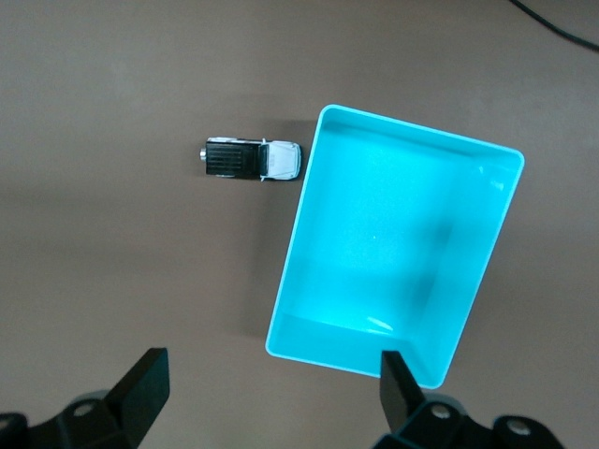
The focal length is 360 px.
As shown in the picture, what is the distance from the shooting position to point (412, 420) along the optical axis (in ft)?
0.335

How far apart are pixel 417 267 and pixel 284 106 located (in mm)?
284

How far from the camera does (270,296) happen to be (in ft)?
1.676

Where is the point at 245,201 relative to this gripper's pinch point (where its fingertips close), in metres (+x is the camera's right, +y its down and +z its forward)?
(-0.063, -0.092, 0.310)

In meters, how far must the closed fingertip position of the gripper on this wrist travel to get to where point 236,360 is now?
0.404

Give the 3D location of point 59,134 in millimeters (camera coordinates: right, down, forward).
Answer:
(-306, -116, 452)

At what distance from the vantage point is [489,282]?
0.511 metres

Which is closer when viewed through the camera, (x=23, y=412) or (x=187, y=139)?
(x=187, y=139)

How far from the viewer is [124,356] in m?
0.532

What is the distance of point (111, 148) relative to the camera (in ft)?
1.497

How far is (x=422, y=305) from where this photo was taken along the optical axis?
51.7 centimetres

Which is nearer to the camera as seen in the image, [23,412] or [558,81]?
[558,81]

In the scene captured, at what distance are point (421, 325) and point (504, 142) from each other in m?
0.270

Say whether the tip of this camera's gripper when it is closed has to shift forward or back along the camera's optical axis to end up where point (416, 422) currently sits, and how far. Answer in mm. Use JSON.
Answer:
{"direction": "back", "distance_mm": 63}

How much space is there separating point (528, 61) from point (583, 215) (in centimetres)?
21.9

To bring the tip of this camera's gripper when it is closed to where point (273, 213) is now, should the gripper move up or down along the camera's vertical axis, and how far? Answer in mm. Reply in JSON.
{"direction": "up", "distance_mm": 76}

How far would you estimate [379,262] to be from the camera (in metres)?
0.510

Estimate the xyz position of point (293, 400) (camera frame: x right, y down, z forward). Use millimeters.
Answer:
(-13, 267, 550)

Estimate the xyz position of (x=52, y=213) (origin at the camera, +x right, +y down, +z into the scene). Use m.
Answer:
(-0.333, -0.016, 0.480)

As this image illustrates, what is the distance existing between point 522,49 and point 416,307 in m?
0.357

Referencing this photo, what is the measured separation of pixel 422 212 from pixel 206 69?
33.1 cm

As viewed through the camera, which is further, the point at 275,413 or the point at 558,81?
the point at 275,413

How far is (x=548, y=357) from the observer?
0.533 meters

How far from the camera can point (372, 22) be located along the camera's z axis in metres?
0.423

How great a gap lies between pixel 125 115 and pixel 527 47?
497 mm
